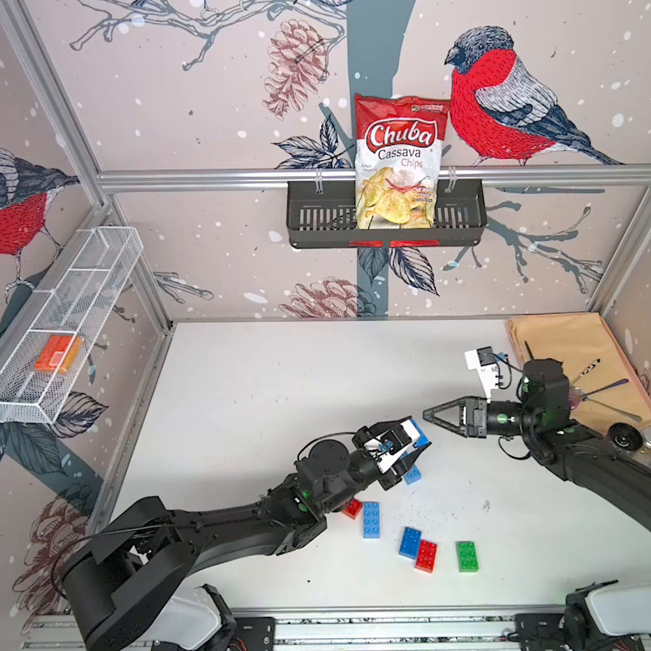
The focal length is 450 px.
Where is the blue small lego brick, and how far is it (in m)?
(411, 538), 0.841 m
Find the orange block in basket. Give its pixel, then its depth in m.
(57, 355), 0.722 m
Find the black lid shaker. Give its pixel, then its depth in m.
(623, 435), 0.868 m
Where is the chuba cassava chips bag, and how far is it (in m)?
(398, 140), 0.866 m
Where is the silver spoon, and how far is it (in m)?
(578, 393), 1.056 m
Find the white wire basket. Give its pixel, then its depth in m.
(29, 373), 0.719 m
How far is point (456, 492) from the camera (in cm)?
91.9
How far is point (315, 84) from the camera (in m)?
0.846
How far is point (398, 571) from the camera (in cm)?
83.0
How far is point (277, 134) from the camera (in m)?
0.915
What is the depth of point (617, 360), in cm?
112.9
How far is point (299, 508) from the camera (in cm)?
64.3
